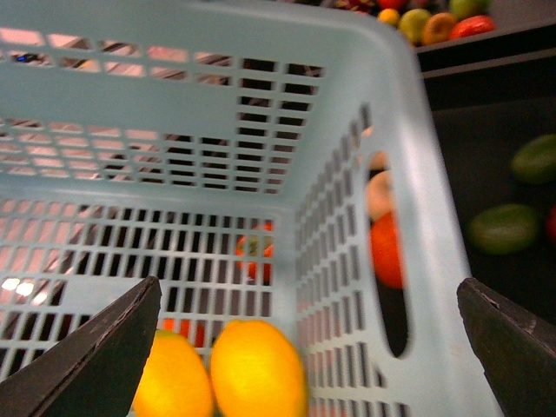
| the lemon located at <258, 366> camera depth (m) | 0.227 |
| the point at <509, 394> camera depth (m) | 0.081 |
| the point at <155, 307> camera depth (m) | 0.097 |
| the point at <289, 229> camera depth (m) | 0.335 |
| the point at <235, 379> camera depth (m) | 0.223 |
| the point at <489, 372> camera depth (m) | 0.087 |
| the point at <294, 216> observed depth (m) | 0.336 |
